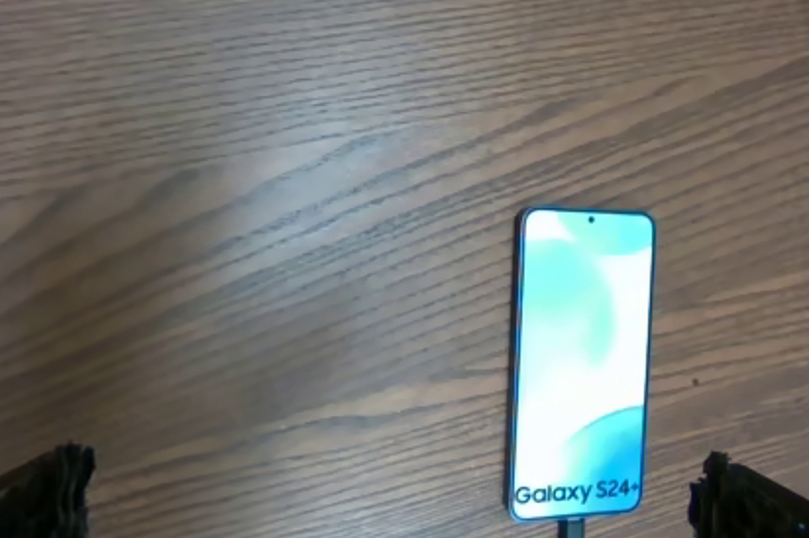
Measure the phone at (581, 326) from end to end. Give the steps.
Physical span ≈ 15.7 cm
Endpoints: (572, 518), (587, 210)
Apparent span = √((587 − 572)² + (518 − 210)²) = 308 px
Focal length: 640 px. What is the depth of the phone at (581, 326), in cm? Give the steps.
Depth = focal length × physical span / apparent span = 640 × 15.7 / 308 = 32.6 cm
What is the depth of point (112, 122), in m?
0.27
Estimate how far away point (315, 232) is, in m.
0.29
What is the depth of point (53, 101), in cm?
26.6
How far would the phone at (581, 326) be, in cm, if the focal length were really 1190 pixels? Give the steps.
Depth = focal length × physical span / apparent span = 1190 × 15.7 / 308 = 60.7 cm
